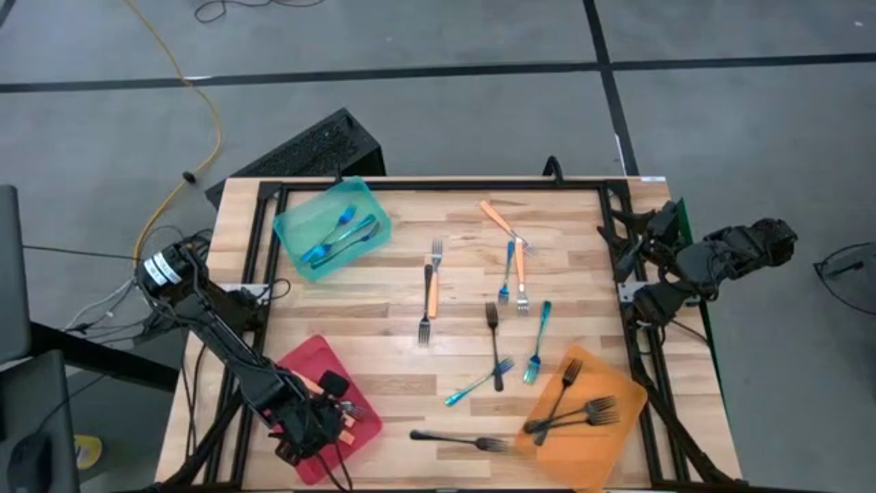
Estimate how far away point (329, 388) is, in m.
0.882
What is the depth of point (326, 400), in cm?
88.8
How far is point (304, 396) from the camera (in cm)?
74.6
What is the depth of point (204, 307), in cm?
64.7
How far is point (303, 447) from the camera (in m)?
0.718
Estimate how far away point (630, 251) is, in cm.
78.9
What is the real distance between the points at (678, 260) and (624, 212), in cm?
13.5
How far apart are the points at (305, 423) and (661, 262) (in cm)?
67.4
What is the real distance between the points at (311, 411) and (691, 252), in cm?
68.1
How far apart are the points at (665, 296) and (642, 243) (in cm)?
18.9
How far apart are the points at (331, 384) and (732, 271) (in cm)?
75.2
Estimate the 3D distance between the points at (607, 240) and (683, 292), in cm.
23.8
